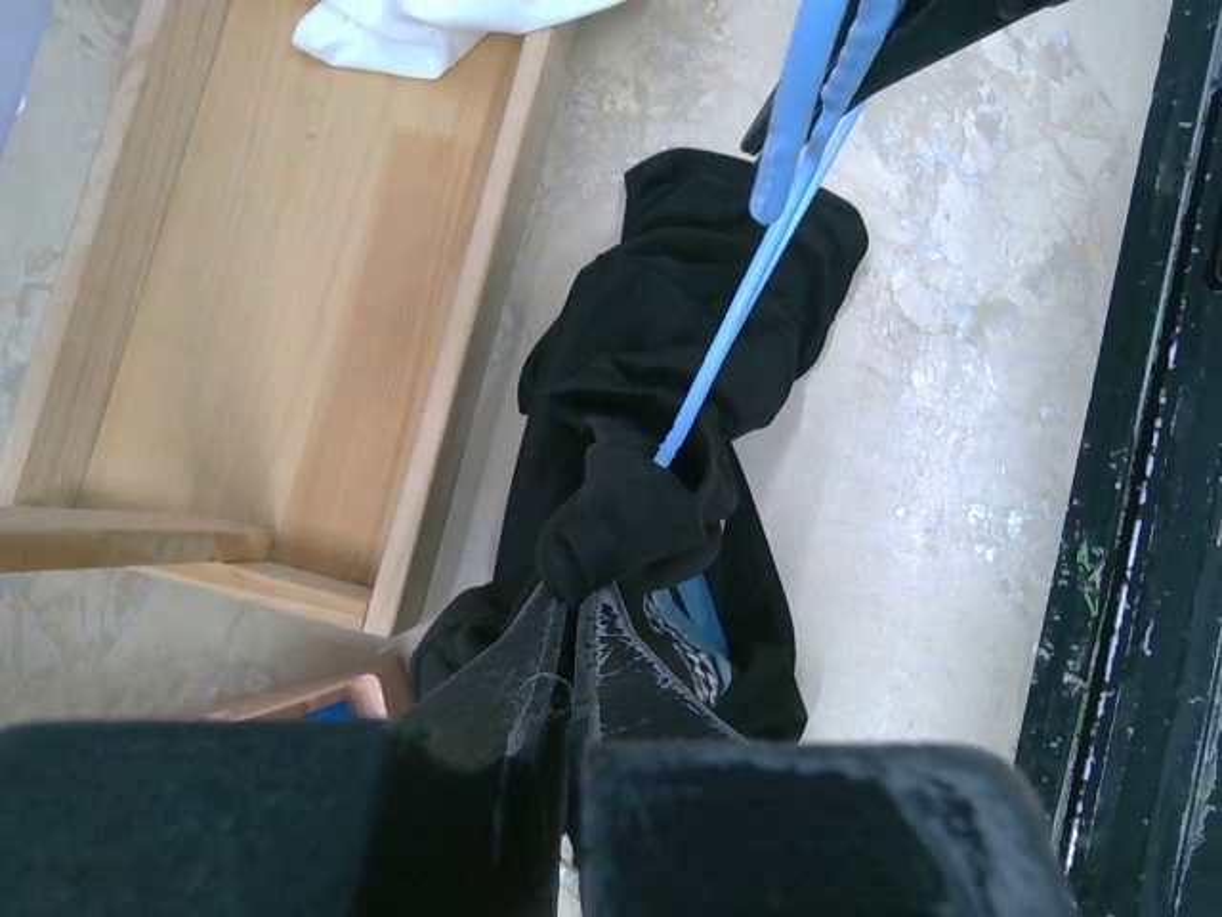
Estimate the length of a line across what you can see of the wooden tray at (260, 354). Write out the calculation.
Actual size ≈ 23.9 cm
Edges: (69, 243), (486, 355)
Apparent size = √((486 − 69)² + (355 − 243)²) = 432 px
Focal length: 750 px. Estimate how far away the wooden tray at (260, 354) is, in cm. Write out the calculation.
Depth = focal length × actual size ÷ apparent size = 750 × 23.9 ÷ 432 = 41.5 cm
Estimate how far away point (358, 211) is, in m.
0.46
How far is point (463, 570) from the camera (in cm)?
44.5
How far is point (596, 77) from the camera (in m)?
0.47
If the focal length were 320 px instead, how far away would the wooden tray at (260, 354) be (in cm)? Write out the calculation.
Depth = focal length × actual size ÷ apparent size = 320 × 23.9 ÷ 432 = 17.7 cm
